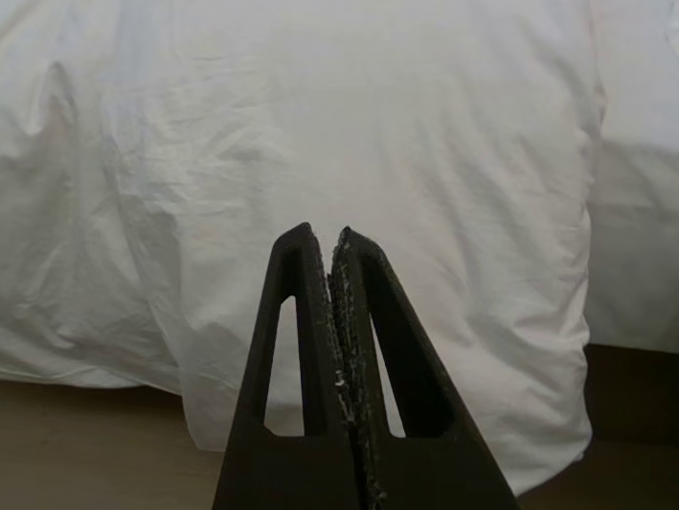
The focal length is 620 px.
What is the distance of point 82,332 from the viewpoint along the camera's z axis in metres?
0.63

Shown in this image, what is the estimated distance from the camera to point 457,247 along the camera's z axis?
0.45 metres

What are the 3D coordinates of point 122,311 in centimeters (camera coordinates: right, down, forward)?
(-21.2, 5.4, 58.4)

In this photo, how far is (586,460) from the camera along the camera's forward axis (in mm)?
916

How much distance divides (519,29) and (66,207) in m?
0.41

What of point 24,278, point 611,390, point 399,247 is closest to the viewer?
point 399,247

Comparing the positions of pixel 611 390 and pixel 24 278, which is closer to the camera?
pixel 24 278

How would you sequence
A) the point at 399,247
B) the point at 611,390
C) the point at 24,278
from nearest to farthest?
1. the point at 399,247
2. the point at 24,278
3. the point at 611,390

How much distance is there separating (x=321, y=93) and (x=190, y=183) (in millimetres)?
119

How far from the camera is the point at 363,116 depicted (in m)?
0.45

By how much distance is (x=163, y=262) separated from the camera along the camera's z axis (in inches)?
19.92

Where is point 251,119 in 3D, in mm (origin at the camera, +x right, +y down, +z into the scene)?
(-67, -100, 460)

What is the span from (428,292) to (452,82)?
14.7cm

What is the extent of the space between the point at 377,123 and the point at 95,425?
687mm

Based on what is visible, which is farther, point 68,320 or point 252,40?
point 68,320

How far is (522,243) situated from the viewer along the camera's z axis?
449 mm

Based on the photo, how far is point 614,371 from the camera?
83.2cm

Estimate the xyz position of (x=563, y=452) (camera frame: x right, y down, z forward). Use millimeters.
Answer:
(173, 154, 494)

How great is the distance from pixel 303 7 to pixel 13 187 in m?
0.31

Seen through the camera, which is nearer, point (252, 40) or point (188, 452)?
point (252, 40)

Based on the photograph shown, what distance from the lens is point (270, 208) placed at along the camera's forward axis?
0.45 meters

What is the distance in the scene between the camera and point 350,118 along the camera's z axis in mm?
447

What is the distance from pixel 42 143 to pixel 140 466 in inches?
19.95
